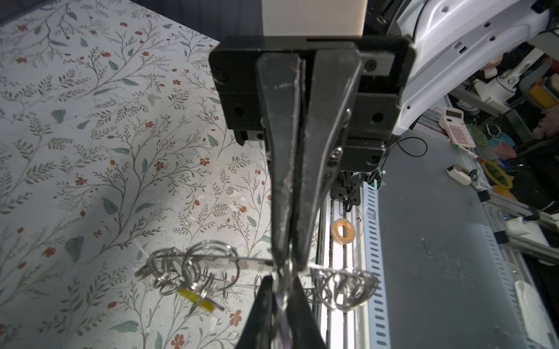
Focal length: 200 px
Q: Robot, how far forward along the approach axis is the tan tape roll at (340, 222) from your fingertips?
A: 25.3 centimeters from the fingertips.
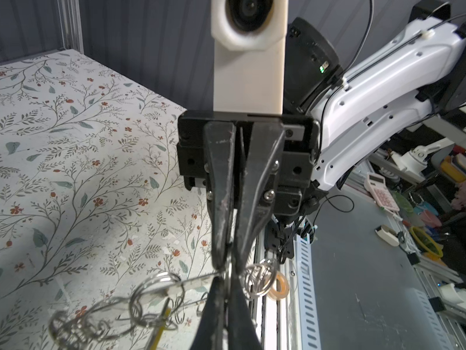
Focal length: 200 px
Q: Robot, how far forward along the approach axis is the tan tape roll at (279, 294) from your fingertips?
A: 17.3 centimeters from the fingertips.
